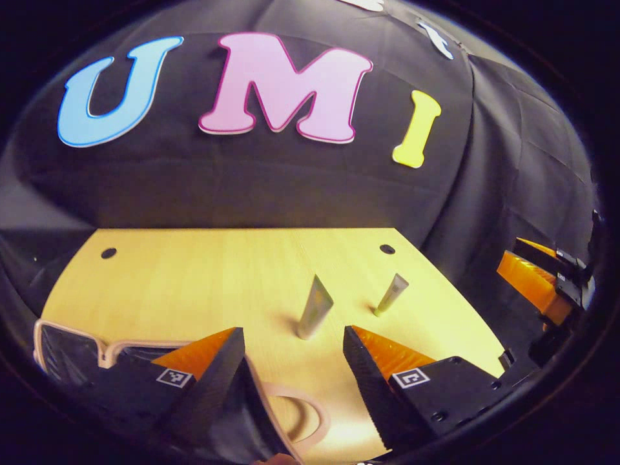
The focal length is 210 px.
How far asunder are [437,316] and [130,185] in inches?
33.67

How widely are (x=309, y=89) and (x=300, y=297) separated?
505mm

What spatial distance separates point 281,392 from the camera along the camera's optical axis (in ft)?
0.740

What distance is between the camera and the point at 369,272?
0.533m

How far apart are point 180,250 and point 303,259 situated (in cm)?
33.2

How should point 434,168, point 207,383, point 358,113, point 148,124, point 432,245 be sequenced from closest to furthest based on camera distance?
point 207,383, point 148,124, point 358,113, point 434,168, point 432,245

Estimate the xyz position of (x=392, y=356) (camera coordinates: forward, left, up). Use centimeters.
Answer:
(9.0, -4.8, -7.8)

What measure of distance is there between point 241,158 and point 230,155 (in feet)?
0.085

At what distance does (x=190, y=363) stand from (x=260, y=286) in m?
0.361

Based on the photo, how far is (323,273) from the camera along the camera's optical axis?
0.502 m

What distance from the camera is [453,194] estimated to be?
2.151ft

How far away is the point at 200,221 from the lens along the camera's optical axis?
1.634 feet

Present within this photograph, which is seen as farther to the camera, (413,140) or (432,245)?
(432,245)

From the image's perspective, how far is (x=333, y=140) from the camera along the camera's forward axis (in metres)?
0.440

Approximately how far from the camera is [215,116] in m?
0.320

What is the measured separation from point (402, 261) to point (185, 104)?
74.1 centimetres

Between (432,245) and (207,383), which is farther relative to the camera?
(432,245)

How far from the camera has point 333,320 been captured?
0.382 meters

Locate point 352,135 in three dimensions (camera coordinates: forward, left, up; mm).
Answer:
(443, -108, 266)

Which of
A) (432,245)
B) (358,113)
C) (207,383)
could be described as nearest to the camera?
(207,383)

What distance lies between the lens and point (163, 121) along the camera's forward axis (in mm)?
283

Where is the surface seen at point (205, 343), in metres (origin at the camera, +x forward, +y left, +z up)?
(0.101, 0.065, -0.080)
